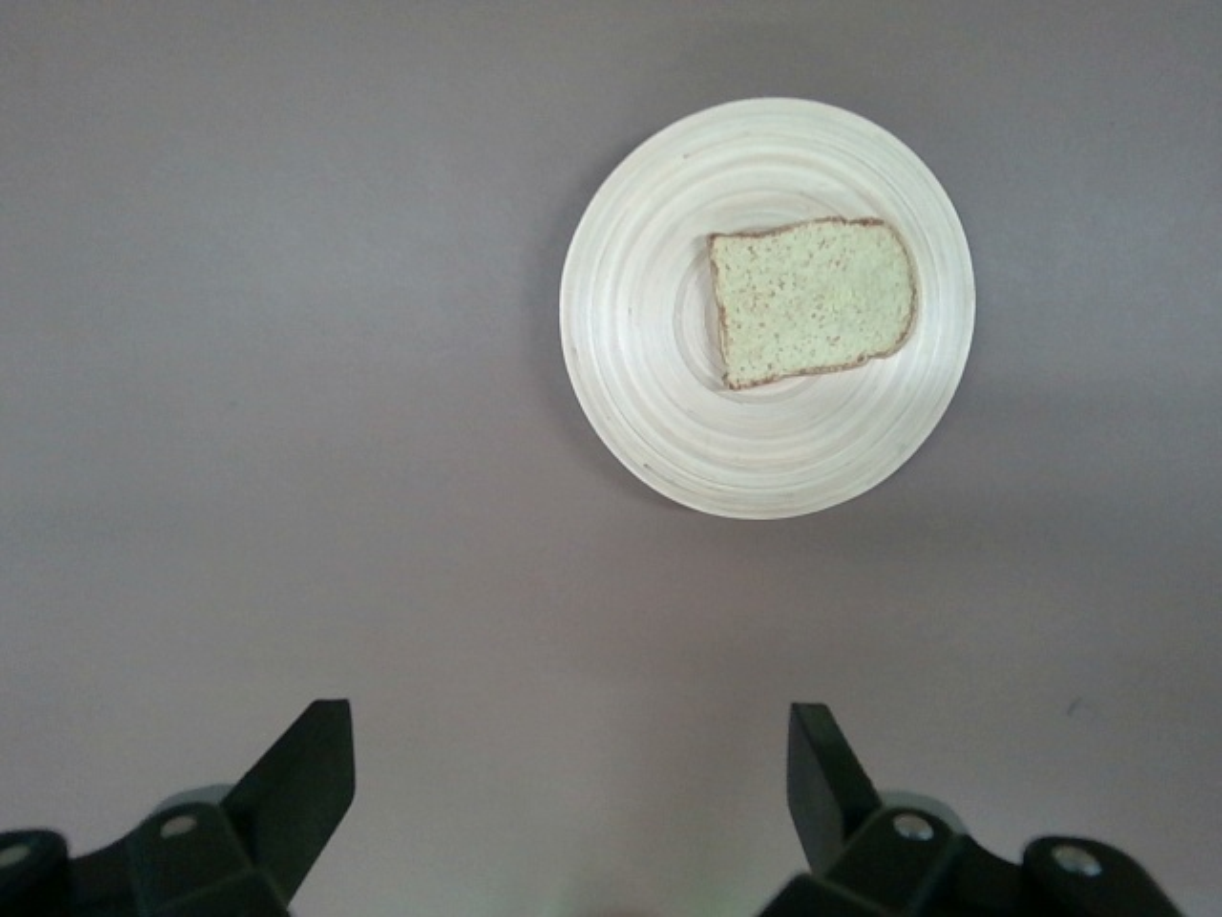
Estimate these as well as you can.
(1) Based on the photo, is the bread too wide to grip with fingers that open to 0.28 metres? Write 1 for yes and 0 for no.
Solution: 0
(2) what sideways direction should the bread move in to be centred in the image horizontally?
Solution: Left.
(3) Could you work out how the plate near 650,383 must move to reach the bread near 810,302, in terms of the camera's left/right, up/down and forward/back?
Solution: Right: 0.116 metres, up: 0.056 metres, back: 0.027 metres.
